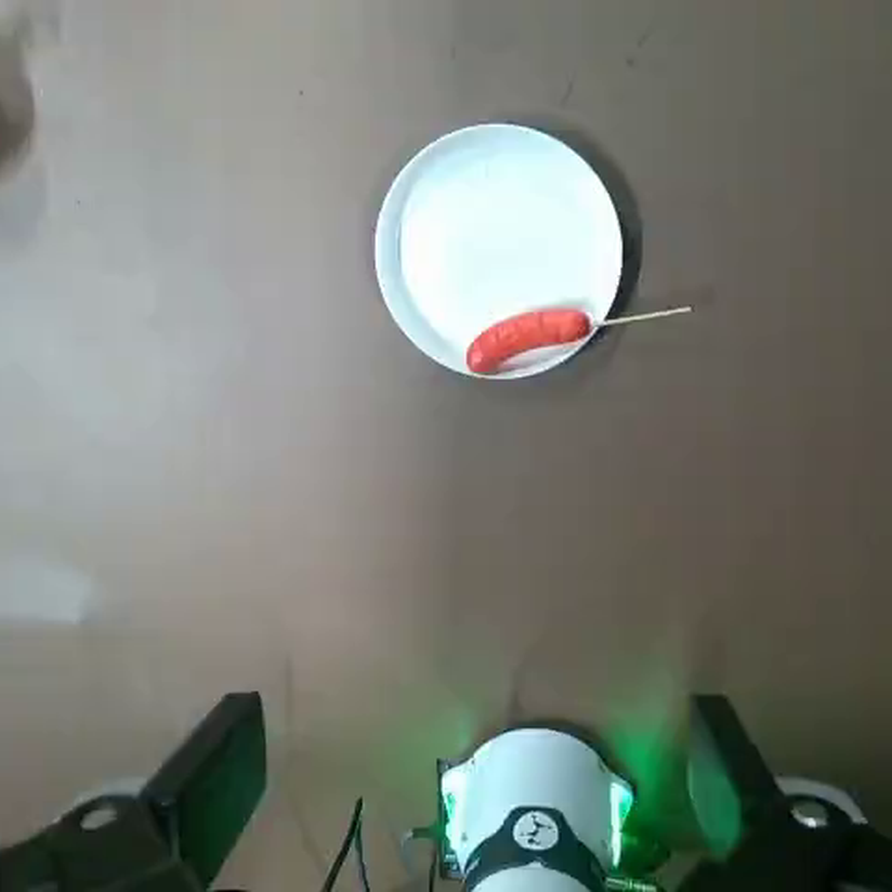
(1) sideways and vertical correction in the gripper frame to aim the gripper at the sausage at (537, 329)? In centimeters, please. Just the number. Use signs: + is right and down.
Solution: [+2.0, -9.9]
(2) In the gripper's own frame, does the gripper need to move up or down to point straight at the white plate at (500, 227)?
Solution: up
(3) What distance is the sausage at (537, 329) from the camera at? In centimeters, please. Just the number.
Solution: 54.0
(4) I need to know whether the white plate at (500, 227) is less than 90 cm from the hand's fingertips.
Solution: yes
